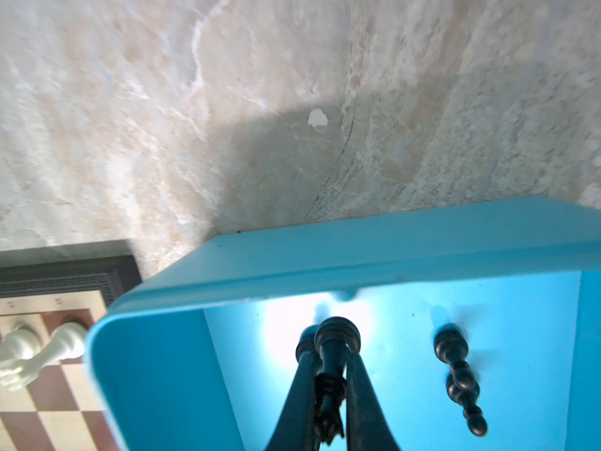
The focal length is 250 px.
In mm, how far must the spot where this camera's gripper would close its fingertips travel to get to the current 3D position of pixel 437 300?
62

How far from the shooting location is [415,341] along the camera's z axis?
124mm

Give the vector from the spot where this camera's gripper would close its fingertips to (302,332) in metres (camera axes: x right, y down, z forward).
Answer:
(-0.008, 0.004, 0.042)

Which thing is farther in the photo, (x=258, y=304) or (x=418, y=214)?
(x=258, y=304)

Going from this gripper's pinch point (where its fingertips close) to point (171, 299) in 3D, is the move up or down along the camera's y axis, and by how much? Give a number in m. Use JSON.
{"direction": "up", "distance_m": 0.029}

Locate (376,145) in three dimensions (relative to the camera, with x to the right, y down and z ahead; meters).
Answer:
(0.033, -0.032, 0.107)

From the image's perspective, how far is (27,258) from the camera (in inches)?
6.54

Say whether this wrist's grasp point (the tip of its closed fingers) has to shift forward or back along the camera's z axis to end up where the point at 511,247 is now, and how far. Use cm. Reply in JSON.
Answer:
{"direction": "back", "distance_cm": 3.5}

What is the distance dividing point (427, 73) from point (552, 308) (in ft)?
0.372

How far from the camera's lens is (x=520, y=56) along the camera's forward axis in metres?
0.087

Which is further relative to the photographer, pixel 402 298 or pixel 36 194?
pixel 36 194

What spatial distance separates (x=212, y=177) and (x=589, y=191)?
16.5 cm

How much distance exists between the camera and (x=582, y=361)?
10.3cm

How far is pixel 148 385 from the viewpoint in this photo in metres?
0.107

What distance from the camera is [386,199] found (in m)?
0.112

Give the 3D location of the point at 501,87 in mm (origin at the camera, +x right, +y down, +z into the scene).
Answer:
(79, -51, 90)

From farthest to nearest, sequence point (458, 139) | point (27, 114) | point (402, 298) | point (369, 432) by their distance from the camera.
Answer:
point (27, 114), point (402, 298), point (458, 139), point (369, 432)

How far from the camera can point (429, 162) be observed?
10.4cm

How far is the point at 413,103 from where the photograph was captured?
0.325ft

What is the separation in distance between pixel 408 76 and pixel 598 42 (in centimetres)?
6.8

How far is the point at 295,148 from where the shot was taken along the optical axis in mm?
115

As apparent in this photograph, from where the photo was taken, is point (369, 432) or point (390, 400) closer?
point (369, 432)

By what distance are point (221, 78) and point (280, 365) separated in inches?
5.43

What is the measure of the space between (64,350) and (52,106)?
0.113 metres

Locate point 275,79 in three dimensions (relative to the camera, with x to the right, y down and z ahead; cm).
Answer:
(-1.0, -5.8, 10.9)

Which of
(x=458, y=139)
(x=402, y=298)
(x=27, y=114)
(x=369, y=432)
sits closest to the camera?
(x=369, y=432)

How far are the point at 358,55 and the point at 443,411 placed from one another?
0.561 ft
